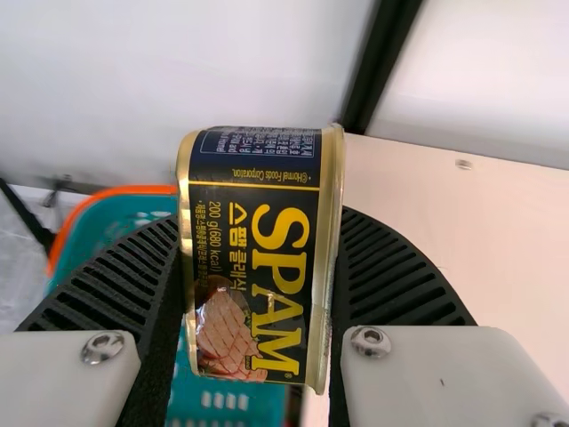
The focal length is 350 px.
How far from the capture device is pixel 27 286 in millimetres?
614

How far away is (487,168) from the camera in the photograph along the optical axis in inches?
17.77

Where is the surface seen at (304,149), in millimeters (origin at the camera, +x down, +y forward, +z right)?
(-17, 99, 6)

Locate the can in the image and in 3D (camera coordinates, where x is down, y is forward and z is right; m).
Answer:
(253, 268), at (0.018, 0.103, -0.009)

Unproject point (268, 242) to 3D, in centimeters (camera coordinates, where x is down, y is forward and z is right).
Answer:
(1.0, 10.1, -0.5)

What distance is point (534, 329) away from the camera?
1.194ft

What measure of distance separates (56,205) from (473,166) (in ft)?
2.588

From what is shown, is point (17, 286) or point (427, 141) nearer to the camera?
point (427, 141)

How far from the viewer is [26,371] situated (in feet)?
0.205

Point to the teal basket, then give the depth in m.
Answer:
(111, 221), 0.464 m

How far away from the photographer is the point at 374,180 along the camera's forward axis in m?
0.430

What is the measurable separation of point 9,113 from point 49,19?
26.3 centimetres

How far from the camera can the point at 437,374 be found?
6.1 cm

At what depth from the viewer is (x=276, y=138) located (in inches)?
4.03

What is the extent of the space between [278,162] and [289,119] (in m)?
0.435

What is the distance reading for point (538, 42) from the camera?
35.8cm

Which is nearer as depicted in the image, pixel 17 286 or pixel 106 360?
pixel 106 360

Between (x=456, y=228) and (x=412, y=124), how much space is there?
0.539 ft
